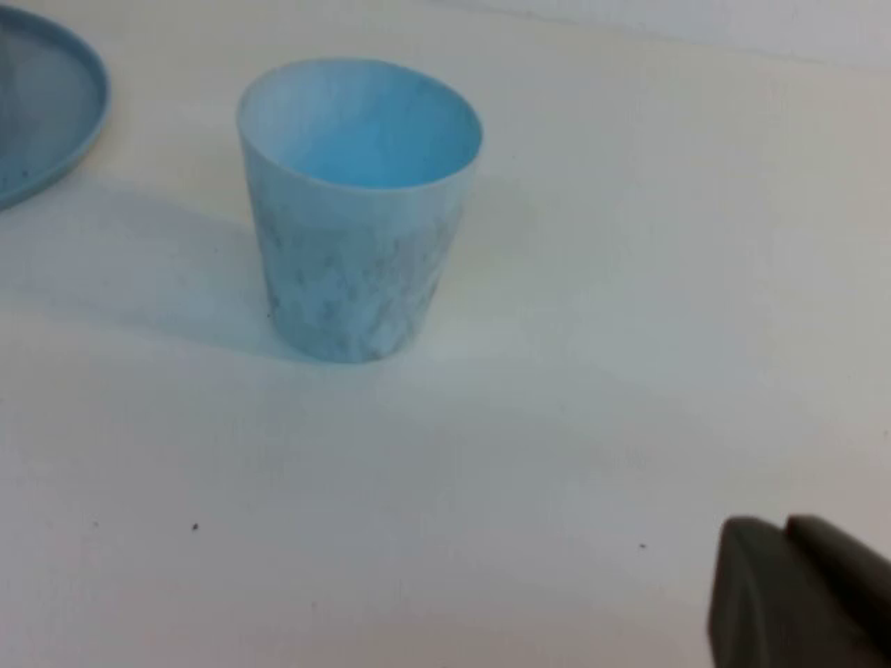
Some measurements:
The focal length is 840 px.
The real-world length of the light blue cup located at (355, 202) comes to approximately 99 mm.
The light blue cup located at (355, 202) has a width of 66 mm.
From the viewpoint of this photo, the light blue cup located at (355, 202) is 235 mm away.
